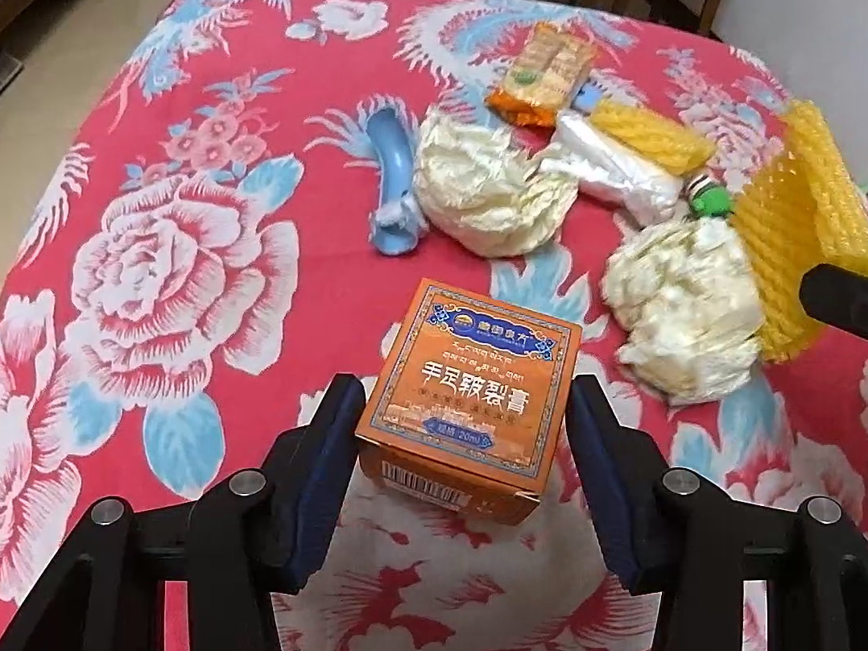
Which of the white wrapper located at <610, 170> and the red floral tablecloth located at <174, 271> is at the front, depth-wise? red floral tablecloth
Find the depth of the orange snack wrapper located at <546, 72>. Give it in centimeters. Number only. 27.7
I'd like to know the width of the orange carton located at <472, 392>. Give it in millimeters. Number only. 44
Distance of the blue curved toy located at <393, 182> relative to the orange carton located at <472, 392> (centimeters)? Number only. 13.2
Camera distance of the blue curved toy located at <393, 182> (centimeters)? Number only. 22.2
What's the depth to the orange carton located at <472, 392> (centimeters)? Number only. 11.3
